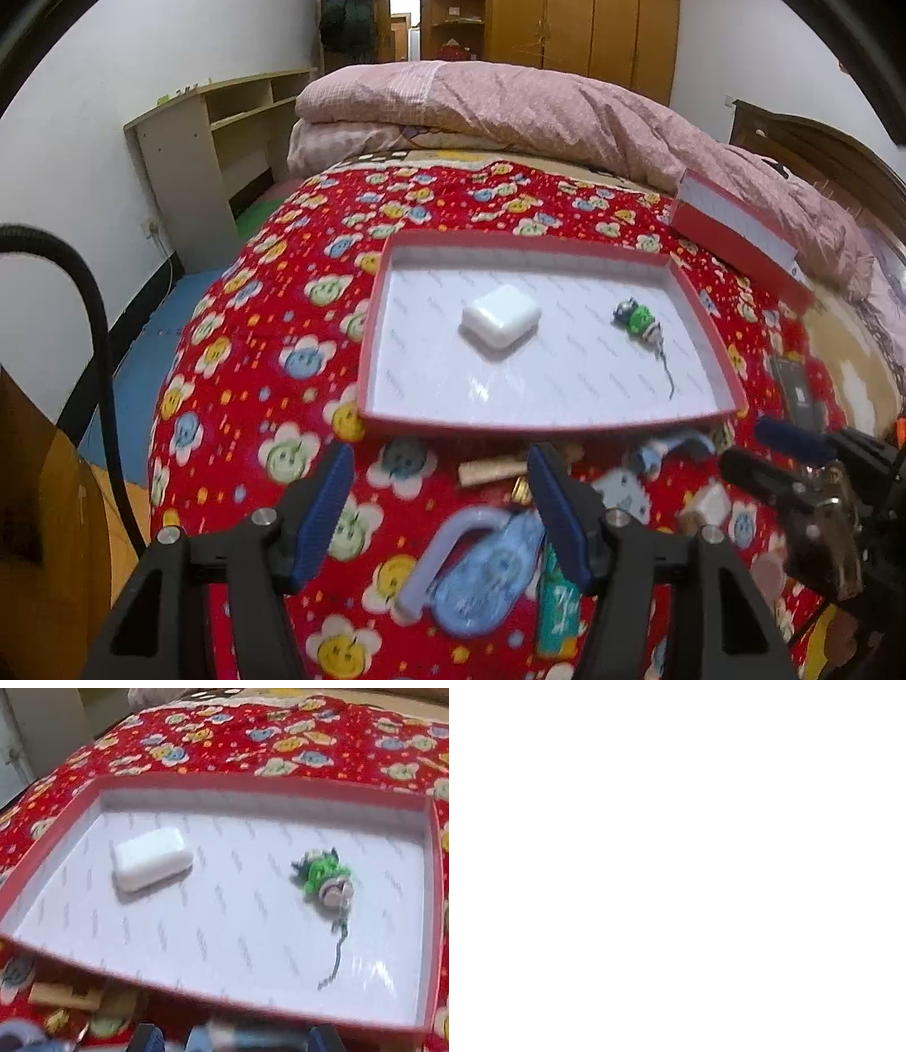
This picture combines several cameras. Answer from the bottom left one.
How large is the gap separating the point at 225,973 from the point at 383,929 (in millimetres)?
95

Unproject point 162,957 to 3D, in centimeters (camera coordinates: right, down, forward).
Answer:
(-3.7, 5.1, 22.8)

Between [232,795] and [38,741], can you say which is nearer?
[232,795]

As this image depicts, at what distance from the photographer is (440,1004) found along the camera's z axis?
0.589 feet

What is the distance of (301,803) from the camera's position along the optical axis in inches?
11.42

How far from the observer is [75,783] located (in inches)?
17.05

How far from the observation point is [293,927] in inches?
8.92

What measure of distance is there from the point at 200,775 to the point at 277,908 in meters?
0.130

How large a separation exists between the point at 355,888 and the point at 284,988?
8.2 cm

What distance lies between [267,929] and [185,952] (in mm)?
50

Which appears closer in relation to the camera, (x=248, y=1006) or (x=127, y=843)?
(x=248, y=1006)

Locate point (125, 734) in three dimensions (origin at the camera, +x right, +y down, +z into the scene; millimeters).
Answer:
(-148, -207, 562)

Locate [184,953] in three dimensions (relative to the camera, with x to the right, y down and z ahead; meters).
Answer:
(-0.024, 0.048, 0.228)

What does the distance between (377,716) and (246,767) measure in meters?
0.233

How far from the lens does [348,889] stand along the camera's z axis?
0.727ft

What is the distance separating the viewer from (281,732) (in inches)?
17.87

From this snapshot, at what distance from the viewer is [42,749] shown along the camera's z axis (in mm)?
1429

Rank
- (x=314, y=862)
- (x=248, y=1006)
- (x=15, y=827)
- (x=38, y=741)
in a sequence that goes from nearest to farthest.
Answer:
(x=248, y=1006) → (x=314, y=862) → (x=15, y=827) → (x=38, y=741)

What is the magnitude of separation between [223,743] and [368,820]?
23.1 cm

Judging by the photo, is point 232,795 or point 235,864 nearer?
point 235,864

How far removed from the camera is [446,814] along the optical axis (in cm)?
28.2

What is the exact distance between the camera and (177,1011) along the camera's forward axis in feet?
0.660

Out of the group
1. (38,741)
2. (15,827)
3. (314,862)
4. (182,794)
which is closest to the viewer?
(314,862)
